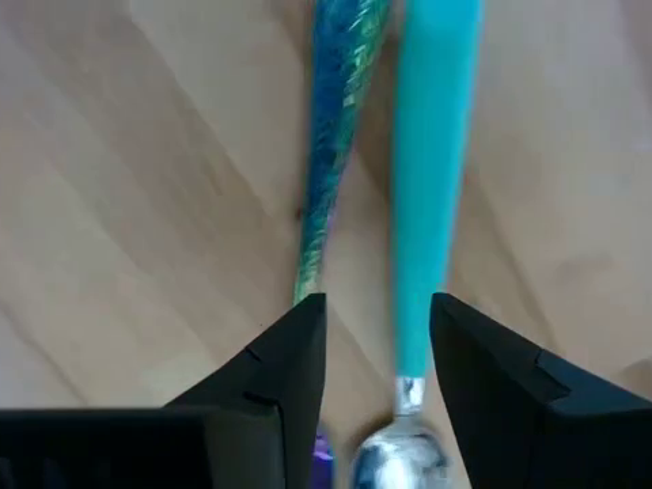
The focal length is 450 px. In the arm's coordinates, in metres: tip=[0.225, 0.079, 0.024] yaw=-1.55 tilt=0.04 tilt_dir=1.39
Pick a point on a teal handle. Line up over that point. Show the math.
Teal handle: at (444, 21)
Going straight down, the gripper lands at: (385, 265)
Offset right in the picture ≈ 0.011 m
Offset up in the picture ≈ 0.069 m
Picture right, in the arm's axes = (cos(yaw), sin(yaw)) = (cos(-1.55), sin(-1.55)) = (0.021, -1.000)
Picture up, in the arm's axes = (-sin(yaw), cos(yaw)) = (1.000, 0.021)
Move = offset right * picture right + offset up * picture up = 0.011 * (0.021, -1.000) + 0.069 * (1.000, 0.021) = (0.069, -0.010) m
New position = tip + move = (0.225, 0.079) + (0.069, -0.010) = (0.294, 0.069) m
Distance to move = sqrt(0.069^2 + (-0.010)^2) = 0.070 m
Already lined up (within 0.02 m)? 0.070 >= 0.02, so no
